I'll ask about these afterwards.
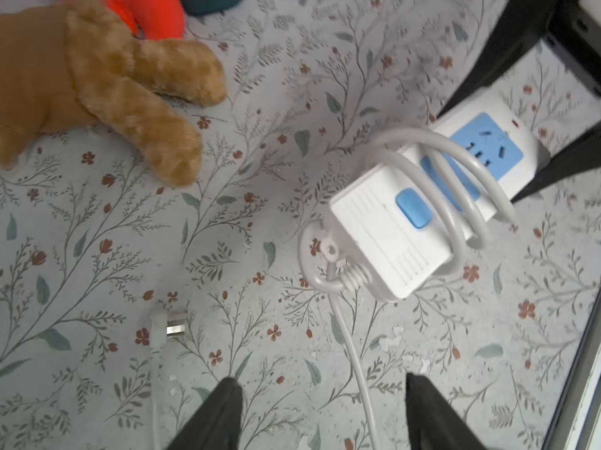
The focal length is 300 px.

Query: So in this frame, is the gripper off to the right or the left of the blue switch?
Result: left
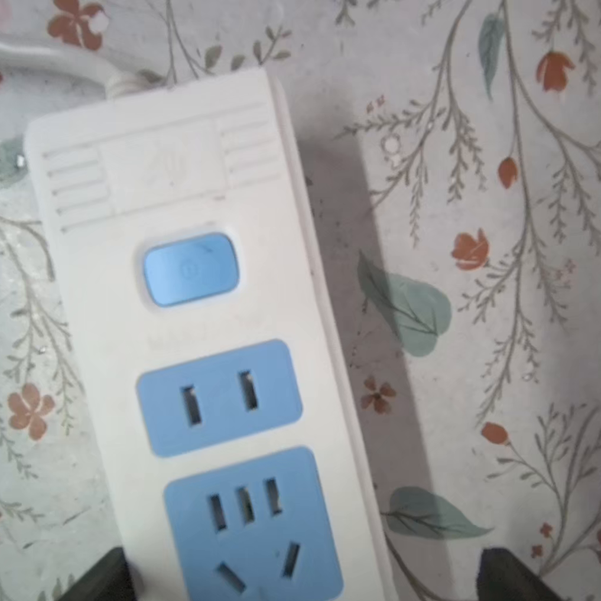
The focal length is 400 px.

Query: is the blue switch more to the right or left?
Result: left
